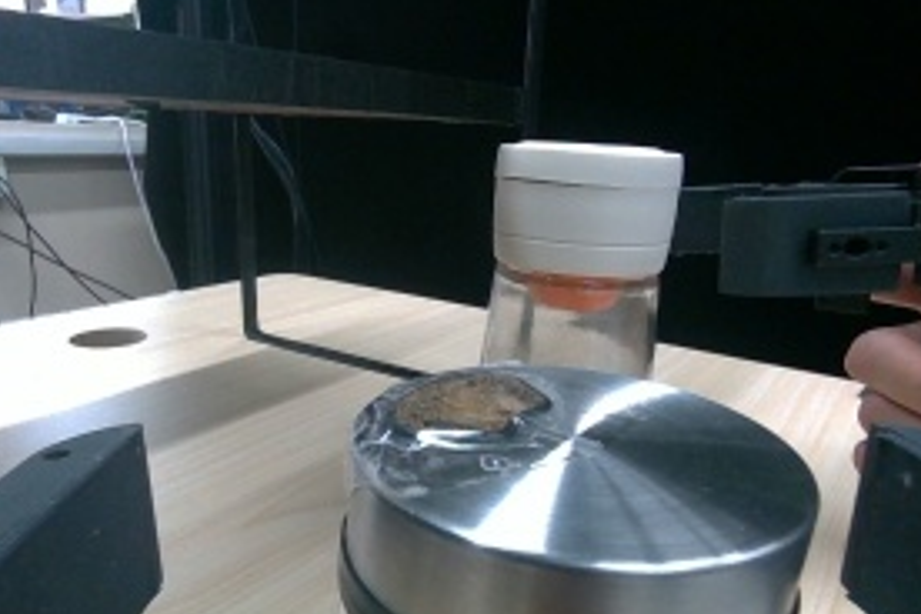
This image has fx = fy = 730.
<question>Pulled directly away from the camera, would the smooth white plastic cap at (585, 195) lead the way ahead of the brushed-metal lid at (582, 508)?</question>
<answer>yes</answer>
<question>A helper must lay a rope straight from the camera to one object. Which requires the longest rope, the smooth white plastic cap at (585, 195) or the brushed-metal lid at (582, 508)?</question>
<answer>the smooth white plastic cap</answer>
